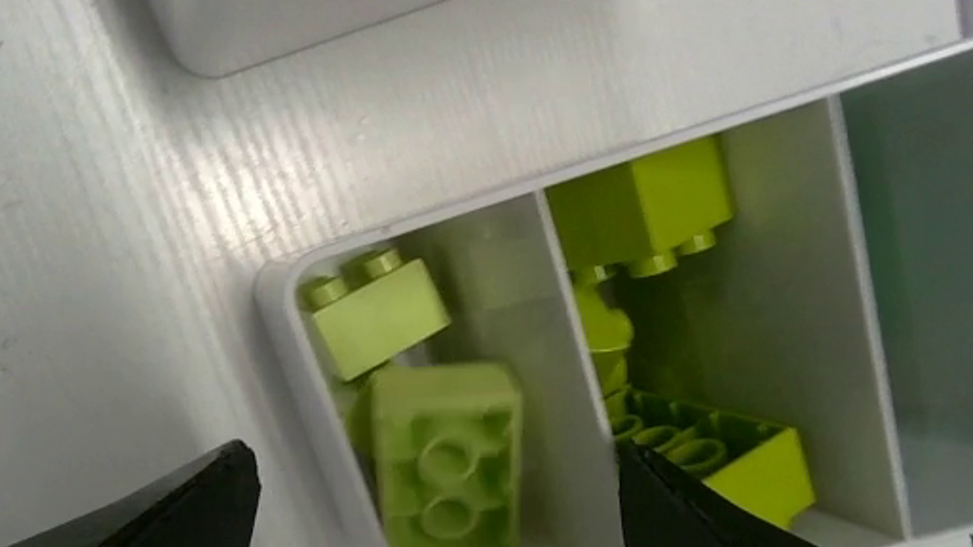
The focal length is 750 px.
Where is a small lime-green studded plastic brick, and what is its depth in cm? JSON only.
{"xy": [449, 422], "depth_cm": 17.5}
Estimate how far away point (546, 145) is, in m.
0.235
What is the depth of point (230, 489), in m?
0.134
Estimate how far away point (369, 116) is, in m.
0.214
